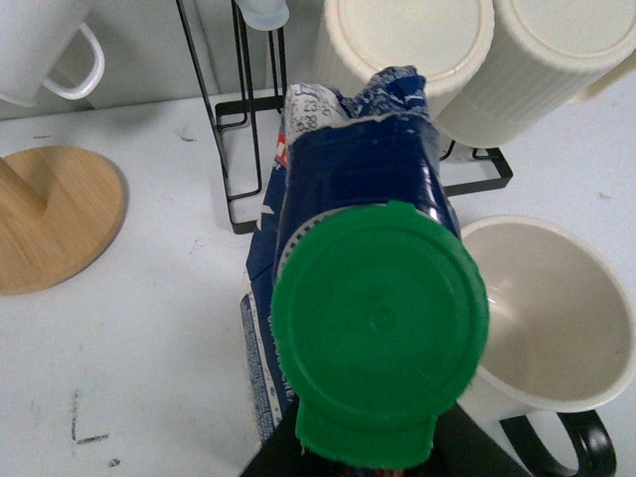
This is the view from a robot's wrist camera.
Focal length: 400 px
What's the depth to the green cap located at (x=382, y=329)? The camera is 5.7 centimeters from the green cap located at (x=382, y=329).
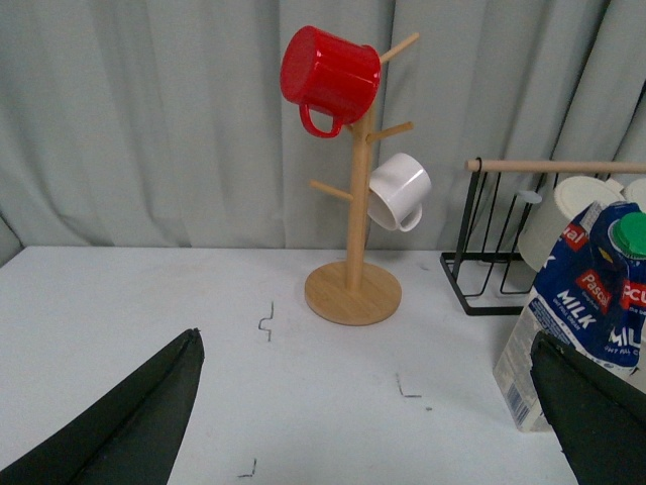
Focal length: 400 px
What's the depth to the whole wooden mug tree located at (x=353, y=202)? The camera is 45.2 centimeters from the whole wooden mug tree located at (x=353, y=202).
